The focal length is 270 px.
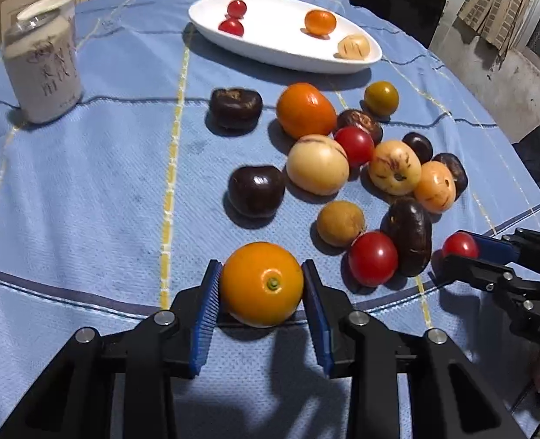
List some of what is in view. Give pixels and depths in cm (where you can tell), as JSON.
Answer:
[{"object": "drink can", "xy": [42, 70]}, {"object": "orange fruit", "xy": [262, 283], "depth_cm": 10.1}, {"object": "white oval plate", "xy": [286, 42], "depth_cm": 28.8}]

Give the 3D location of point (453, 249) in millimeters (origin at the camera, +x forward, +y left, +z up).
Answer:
(150, -125, -22)

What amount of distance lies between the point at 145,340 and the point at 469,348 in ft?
0.670

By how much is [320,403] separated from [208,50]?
0.327 m

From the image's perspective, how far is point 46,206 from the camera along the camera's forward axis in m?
0.128

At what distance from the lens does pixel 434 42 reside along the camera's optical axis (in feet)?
4.032

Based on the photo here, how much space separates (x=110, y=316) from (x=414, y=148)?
25.5 cm

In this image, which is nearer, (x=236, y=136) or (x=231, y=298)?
(x=231, y=298)

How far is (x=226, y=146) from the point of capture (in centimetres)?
18.1

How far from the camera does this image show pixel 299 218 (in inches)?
6.50

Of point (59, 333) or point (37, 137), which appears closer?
point (59, 333)

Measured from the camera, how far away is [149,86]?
0.658 ft

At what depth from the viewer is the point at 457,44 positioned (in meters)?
1.080

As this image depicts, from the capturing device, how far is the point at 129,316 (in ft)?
0.376

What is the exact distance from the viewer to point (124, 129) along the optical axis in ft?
0.564

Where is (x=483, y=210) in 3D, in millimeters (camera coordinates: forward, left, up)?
(216, -224, 5)

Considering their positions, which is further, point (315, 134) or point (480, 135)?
point (480, 135)

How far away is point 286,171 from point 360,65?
0.536 ft
